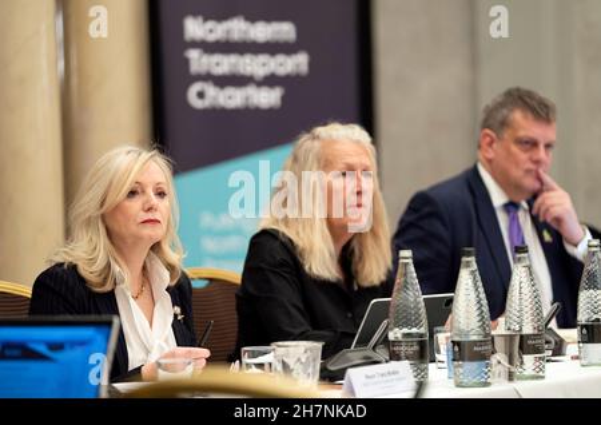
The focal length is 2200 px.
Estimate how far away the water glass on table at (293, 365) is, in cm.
448.4
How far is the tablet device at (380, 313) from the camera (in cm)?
551.2
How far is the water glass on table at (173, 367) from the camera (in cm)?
439.5
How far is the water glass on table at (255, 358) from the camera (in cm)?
460.2
